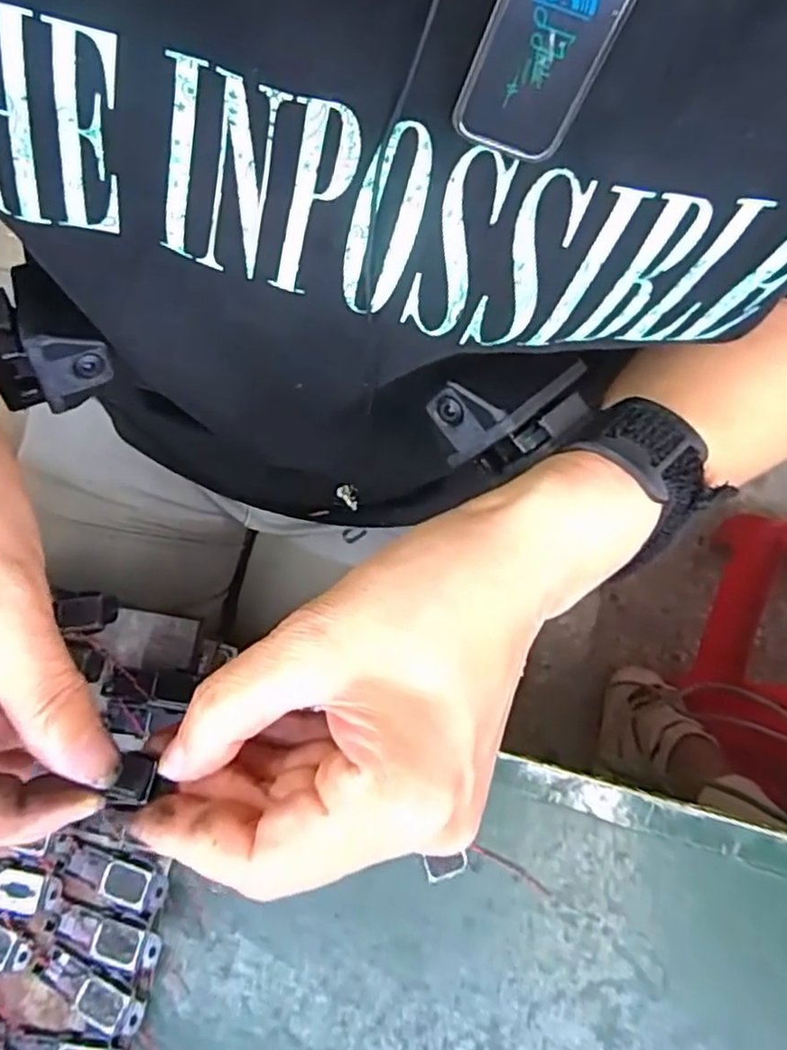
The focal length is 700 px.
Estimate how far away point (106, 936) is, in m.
0.24
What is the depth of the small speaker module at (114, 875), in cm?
24.8
